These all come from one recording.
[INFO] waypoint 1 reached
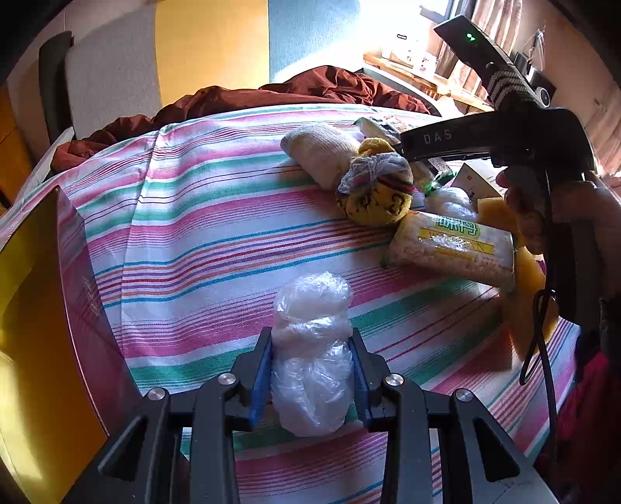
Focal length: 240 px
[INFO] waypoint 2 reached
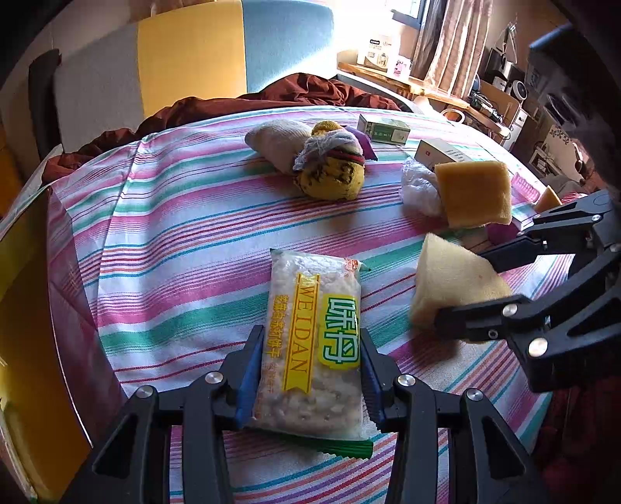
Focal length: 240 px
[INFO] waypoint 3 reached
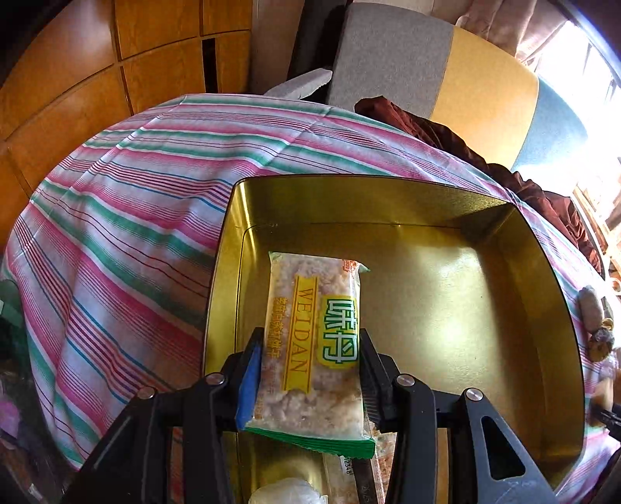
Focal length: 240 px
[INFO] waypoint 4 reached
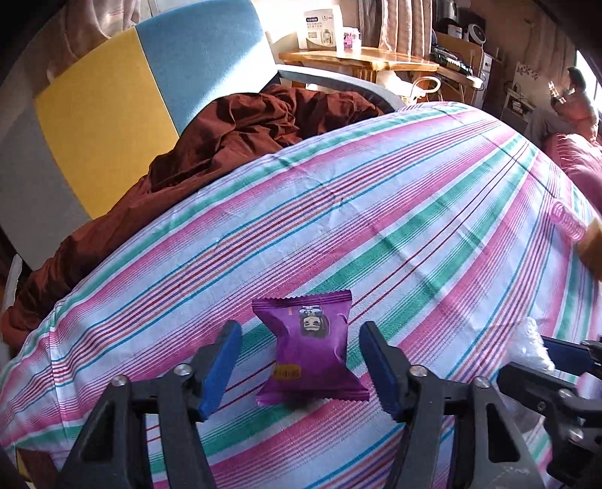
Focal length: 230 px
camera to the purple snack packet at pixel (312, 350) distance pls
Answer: 10.3 cm
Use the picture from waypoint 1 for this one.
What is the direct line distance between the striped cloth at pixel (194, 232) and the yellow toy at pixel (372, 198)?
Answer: 13.6 cm
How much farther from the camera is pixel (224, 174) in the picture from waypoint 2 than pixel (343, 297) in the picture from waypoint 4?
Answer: 7.7 cm
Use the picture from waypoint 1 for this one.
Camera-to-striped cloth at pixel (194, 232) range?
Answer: 16.7 cm
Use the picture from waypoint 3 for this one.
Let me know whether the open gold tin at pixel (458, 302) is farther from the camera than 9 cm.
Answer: yep
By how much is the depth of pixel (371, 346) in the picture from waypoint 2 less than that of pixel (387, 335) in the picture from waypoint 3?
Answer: 5.7 cm
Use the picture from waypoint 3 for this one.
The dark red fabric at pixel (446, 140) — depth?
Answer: 37.4 cm
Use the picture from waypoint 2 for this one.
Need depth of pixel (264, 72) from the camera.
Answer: 63.7 cm
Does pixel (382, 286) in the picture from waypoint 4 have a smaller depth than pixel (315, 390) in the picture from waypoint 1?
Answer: nope
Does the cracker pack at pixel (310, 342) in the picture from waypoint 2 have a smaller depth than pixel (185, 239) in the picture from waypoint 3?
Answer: yep
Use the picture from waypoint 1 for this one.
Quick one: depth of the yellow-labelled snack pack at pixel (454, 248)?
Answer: 14.1 cm
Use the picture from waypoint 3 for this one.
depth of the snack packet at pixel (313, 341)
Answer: 10.3 cm
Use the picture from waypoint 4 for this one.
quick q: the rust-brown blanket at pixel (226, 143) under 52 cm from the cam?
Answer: yep
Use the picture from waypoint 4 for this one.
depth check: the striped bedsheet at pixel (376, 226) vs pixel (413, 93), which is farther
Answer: pixel (413, 93)
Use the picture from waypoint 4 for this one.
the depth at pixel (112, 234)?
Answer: 19.4 cm
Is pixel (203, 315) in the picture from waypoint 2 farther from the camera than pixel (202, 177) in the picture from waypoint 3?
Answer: nope
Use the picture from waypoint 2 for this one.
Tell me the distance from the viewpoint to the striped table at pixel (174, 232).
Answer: 16.3 cm
